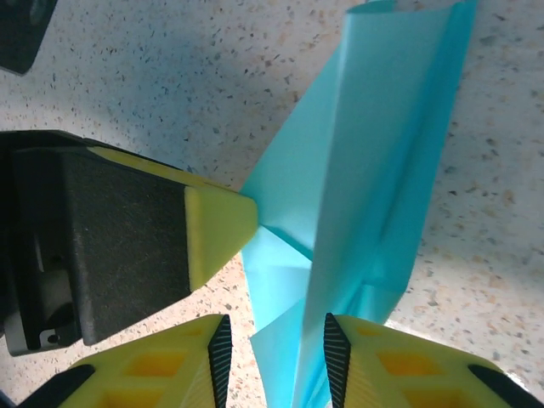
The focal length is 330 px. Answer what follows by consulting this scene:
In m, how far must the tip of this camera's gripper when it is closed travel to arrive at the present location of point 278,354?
0.059

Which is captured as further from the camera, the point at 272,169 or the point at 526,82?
the point at 272,169

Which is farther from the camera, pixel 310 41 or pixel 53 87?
pixel 53 87

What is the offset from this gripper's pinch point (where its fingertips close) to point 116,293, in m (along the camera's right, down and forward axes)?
(-0.049, -0.009, 0.007)

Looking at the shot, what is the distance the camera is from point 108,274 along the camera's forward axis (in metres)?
0.098

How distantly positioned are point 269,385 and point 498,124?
13.7 centimetres

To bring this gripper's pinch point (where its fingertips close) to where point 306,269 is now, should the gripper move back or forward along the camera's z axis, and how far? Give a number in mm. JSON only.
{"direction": "forward", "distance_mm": 50}

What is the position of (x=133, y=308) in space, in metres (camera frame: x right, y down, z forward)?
(-0.043, 0.031, 0.102)

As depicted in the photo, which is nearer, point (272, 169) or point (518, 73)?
point (518, 73)

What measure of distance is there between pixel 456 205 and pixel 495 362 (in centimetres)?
5.8

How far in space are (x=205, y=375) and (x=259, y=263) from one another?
8.6 cm

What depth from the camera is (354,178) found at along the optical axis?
12.4 cm

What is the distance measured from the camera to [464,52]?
11.0 cm

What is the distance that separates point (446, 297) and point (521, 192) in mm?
45

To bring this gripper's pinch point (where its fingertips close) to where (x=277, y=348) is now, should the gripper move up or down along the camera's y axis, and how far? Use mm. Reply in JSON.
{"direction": "down", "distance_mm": 27}

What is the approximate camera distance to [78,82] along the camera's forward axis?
0.214m

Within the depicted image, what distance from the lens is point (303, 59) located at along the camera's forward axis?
13.9cm

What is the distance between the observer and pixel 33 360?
285 millimetres

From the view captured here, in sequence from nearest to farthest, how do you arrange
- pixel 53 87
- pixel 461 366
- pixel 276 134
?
1. pixel 461 366
2. pixel 276 134
3. pixel 53 87

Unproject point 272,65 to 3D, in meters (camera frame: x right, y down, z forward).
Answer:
(0.000, -0.063, 0.146)

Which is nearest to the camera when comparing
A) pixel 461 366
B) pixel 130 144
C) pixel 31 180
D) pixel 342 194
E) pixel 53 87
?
pixel 461 366

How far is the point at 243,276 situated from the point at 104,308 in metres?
0.077

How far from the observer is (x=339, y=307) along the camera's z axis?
0.434 feet

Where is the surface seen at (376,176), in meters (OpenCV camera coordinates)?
(0.038, -0.011, 0.123)

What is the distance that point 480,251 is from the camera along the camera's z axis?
0.381ft

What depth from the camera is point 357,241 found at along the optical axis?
0.422 ft

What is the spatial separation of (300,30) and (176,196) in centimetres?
9.1
